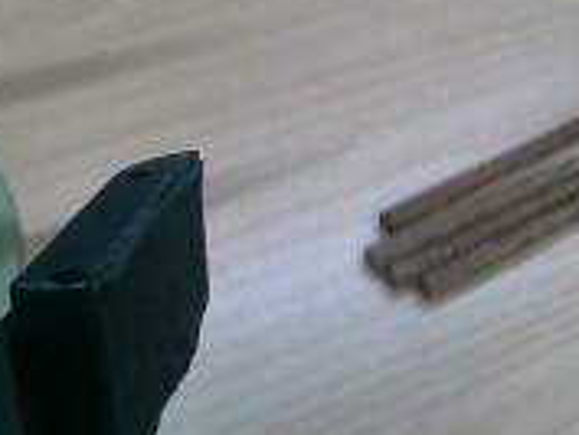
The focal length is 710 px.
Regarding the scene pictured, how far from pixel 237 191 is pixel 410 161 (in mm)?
55

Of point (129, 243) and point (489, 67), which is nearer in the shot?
point (129, 243)

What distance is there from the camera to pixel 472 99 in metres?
0.236

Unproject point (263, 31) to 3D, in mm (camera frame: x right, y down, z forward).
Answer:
(-9, -66, 247)

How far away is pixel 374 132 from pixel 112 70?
0.087 m

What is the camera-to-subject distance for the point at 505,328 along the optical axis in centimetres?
19.2

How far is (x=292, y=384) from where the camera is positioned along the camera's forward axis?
181 millimetres

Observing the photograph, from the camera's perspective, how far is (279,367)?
18.3cm

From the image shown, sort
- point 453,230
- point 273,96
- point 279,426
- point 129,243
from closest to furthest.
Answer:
point 129,243, point 279,426, point 453,230, point 273,96

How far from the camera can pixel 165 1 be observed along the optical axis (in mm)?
252

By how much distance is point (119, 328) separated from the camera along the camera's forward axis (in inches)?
2.90

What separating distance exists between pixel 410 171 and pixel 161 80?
86 millimetres

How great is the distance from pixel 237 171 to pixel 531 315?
9.4 centimetres

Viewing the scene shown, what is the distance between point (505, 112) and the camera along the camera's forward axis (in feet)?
0.766

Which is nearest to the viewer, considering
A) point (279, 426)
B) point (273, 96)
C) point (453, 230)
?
point (279, 426)

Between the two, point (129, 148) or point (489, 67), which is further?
point (489, 67)

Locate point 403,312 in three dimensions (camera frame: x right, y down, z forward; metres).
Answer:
(0.031, 0.025, 0.193)

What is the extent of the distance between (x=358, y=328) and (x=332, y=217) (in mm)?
35

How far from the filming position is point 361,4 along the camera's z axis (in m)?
0.258

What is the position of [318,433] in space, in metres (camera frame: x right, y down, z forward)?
(0.008, 0.052, 0.175)

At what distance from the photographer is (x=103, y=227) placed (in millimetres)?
80

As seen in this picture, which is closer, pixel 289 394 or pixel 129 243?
pixel 129 243

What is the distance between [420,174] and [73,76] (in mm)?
115
